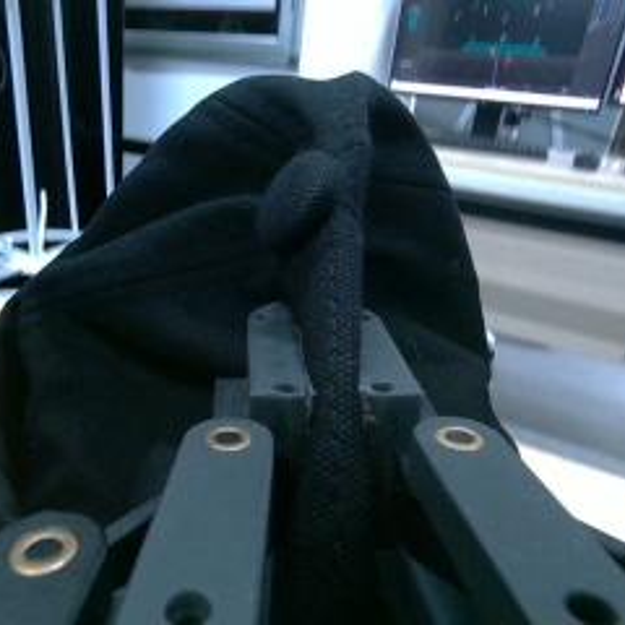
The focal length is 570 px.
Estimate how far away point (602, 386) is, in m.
1.75
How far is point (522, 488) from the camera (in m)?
0.06
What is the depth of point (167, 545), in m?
0.05
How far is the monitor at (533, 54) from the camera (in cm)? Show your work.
True size ≈ 58.3 cm
Edges: (394, 54), (618, 54)
Apparent size = 618 - 394 = 224 px
Depth = focal length · true size / apparent size = 570 · 58.3 / 224 = 148.4 cm
